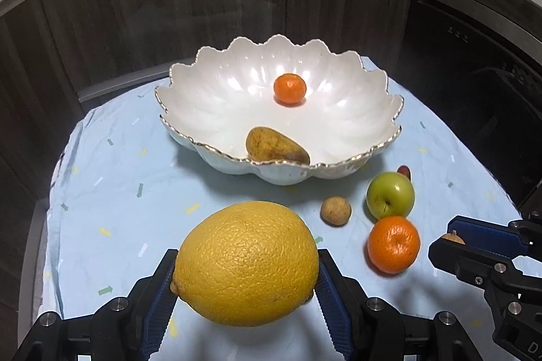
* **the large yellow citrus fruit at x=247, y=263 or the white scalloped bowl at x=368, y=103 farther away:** The white scalloped bowl.
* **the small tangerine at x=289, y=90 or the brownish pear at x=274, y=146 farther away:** The small tangerine.
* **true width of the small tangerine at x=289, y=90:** 1.7 inches.
